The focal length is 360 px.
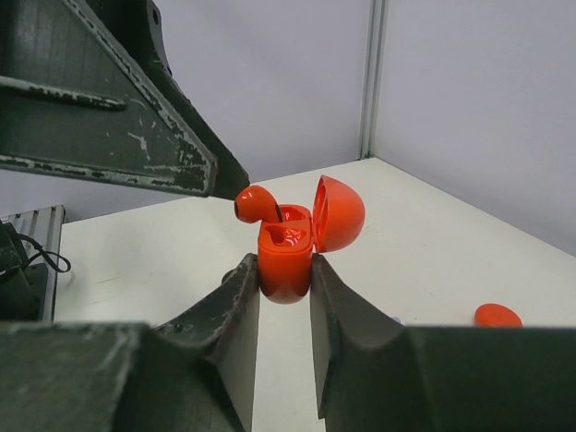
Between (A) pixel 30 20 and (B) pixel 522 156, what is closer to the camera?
(A) pixel 30 20

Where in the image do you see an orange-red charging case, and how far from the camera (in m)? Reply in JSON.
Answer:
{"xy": [285, 263], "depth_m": 0.123}

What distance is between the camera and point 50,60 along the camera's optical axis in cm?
10.6

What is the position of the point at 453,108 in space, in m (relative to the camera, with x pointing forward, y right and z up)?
(0.692, 0.321, 0.208)

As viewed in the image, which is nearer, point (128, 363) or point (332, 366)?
point (128, 363)

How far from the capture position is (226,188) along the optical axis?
18.6cm

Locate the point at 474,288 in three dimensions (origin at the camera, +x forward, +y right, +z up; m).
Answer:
(0.479, 0.252, -0.098)

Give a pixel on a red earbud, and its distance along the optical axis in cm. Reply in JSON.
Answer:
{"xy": [256, 204], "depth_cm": 13.6}

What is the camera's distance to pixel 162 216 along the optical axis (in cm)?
65.9

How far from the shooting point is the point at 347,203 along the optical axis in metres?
0.127

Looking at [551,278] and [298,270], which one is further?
[551,278]

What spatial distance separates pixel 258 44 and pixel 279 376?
632 millimetres

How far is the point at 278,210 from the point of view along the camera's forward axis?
141 mm

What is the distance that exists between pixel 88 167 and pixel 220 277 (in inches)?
16.22

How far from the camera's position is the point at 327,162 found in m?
0.945

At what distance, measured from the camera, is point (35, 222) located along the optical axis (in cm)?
64.5

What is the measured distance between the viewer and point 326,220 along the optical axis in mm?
121

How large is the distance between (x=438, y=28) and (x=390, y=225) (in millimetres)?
396
